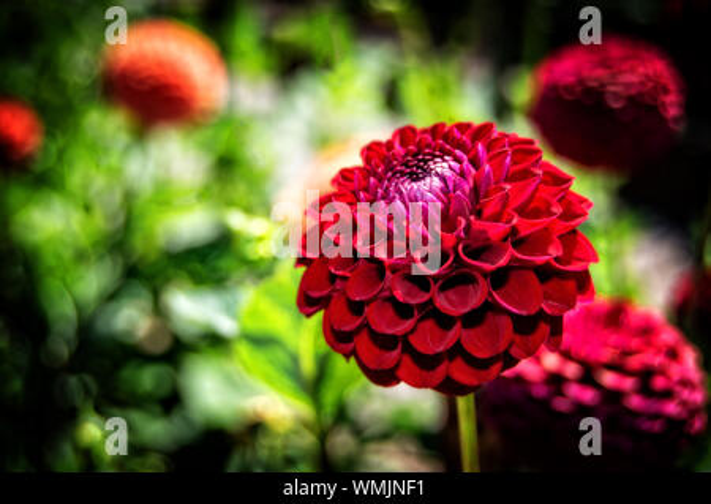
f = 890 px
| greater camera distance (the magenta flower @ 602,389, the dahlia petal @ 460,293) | the magenta flower |
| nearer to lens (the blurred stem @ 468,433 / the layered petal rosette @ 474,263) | the layered petal rosette |
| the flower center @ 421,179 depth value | 0.242 m |
